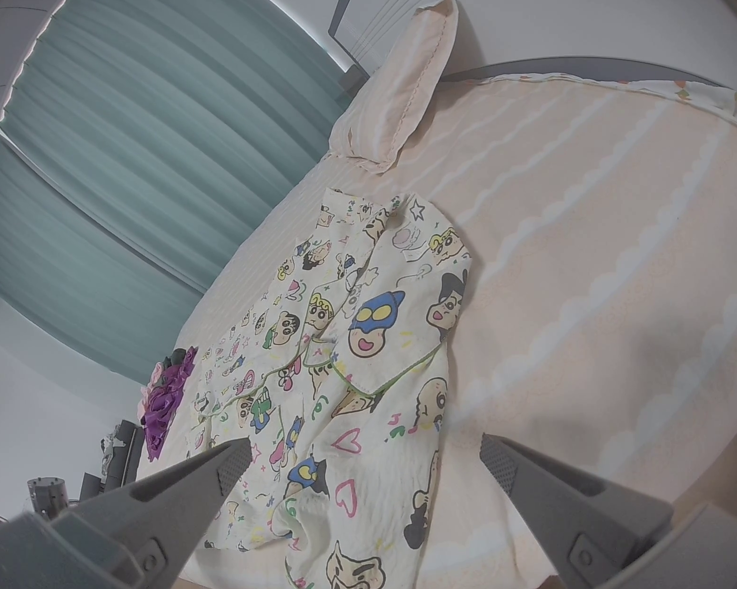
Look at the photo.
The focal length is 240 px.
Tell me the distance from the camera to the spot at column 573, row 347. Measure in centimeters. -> 11.8cm
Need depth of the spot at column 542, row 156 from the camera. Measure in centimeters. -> 21.7cm
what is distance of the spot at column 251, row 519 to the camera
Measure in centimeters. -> 17.5cm
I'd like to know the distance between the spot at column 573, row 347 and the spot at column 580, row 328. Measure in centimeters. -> 1.3cm
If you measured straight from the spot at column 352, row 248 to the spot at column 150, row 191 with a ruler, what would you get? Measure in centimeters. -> 174.8cm
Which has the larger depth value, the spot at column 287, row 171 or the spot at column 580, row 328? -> The spot at column 287, row 171
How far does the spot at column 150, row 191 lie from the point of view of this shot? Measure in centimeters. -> 118.4cm
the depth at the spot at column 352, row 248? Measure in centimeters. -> 30.5cm
